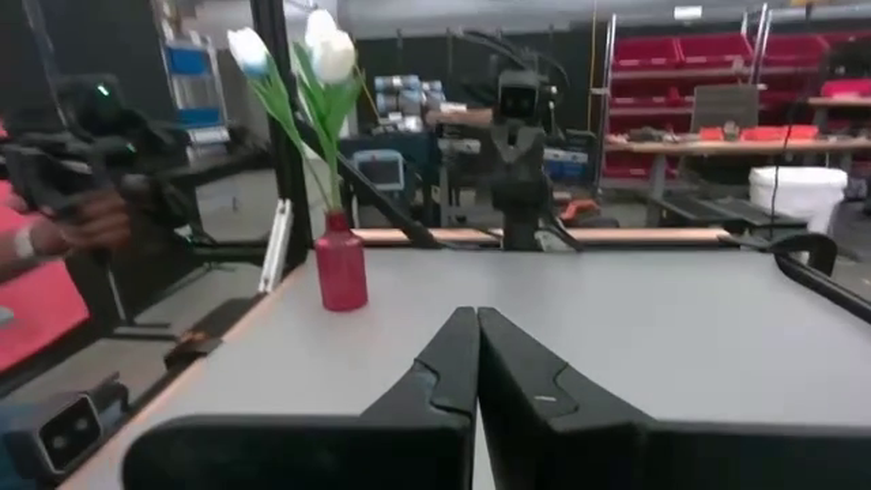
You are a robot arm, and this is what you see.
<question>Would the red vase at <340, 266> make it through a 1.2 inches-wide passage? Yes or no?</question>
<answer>no</answer>
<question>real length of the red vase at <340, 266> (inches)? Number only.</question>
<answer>4.9</answer>
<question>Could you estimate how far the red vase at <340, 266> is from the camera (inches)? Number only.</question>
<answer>21.1</answer>
